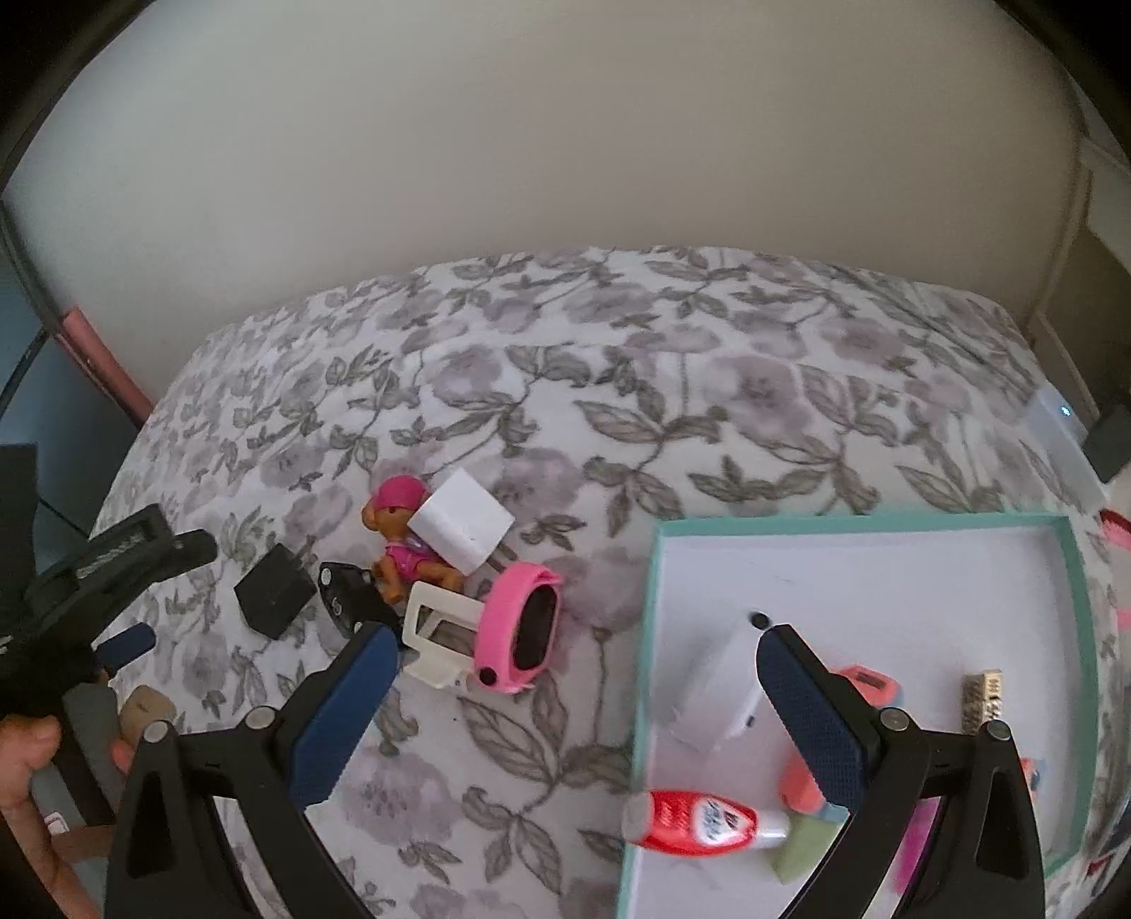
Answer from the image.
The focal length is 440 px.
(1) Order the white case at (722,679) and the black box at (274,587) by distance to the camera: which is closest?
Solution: The nearer one is the white case.
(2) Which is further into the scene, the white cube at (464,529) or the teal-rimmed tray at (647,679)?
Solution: The farther one is the white cube.
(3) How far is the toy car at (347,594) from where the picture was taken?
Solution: 21.0 centimeters, roughly.
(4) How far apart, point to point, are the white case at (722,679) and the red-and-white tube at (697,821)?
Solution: About 5.5 centimeters.
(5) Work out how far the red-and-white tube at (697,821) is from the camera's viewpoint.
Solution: Close to 12.0 centimeters.
